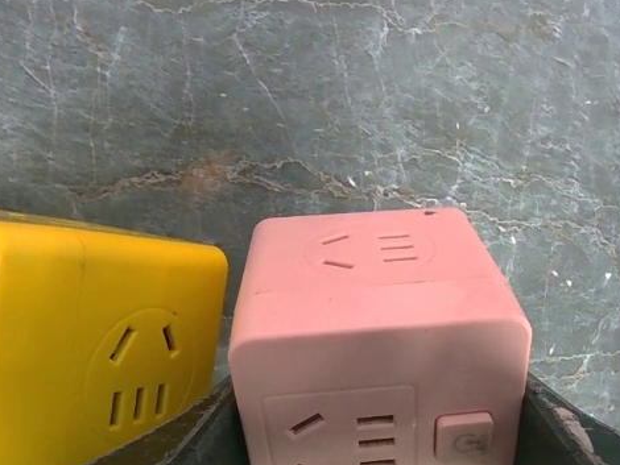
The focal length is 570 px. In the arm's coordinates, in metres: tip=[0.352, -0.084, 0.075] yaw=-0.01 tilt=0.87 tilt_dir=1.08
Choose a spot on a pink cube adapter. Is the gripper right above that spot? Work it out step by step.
Pink cube adapter: at (377, 322)
Where the gripper would land: (384, 381)
Offset right in the image ~ -0.019 m
Offset up in the image ~ 0.022 m
Image right, in the arm's axes = (cos(yaw), sin(yaw)) = (cos(-0.01), sin(-0.01)) = (1.000, -0.010)
Image up, in the arm's axes = (-sin(yaw), cos(yaw)) = (0.010, 1.000)
Move = offset right * image right + offset up * image up = -0.019 * (1.000, -0.010) + 0.022 * (0.010, 1.000) = (-0.019, 0.022) m
New position = tip + move = (0.352, -0.084) + (-0.019, 0.022) = (0.333, -0.062) m
Distance to move = sqrt((-0.019)**2 + 0.022**2) = 0.029 m
Lined up (within 0.02 m)? 0.029 >= 0.02, so no
